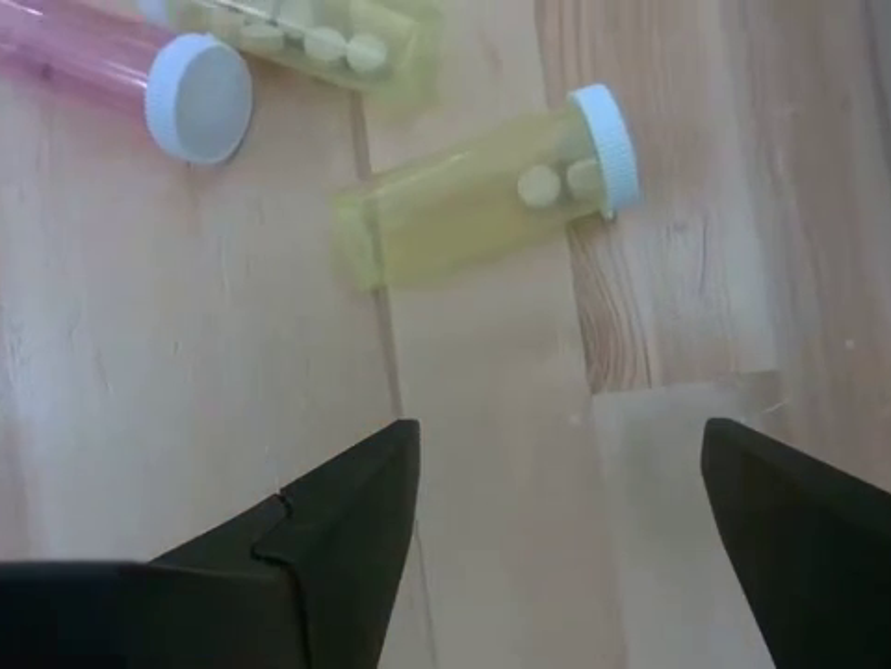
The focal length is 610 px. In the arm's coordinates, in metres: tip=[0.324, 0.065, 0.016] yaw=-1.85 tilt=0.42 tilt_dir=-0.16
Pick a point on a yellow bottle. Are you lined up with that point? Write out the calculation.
Yellow bottle: at (476, 194)
Spot straight below the gripper: (557, 425)
Gap right in the picture: about -0.019 m
Gap up in the picture: about 0.054 m
Picture right, in the arm's axes = (cos(yaw), sin(yaw)) = (cos(-1.85), sin(-1.85)) = (-0.276, -0.961)
Picture up, in the arm's axes = (-sin(yaw), cos(yaw)) = (0.961, -0.276)
Move = gap right * picture right + gap up * picture up = -0.019 * (-0.276, -0.961) + 0.054 * (0.961, -0.276) = (0.057, 0.003) m
Target = tip + move = (0.324, 0.065) + (0.057, 0.003) = (0.381, 0.068) m
Length of the move = sqrt(0.057^2 + 0.003^2) = 0.057 m
Lined up (within 0.02 m)? 0.057 >= 0.02, so no
